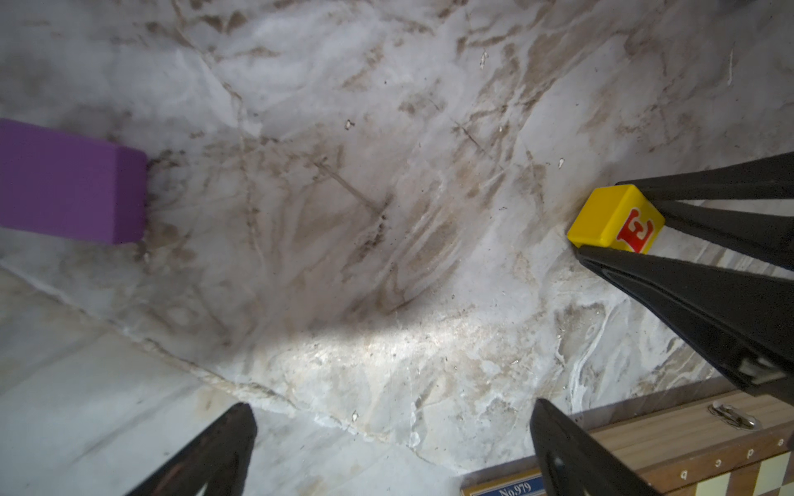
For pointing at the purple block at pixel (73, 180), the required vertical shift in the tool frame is up.
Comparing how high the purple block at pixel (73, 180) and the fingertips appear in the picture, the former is higher.
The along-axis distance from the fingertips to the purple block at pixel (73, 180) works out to 1 in.
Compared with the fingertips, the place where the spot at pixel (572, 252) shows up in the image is higher.
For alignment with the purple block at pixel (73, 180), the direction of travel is left.
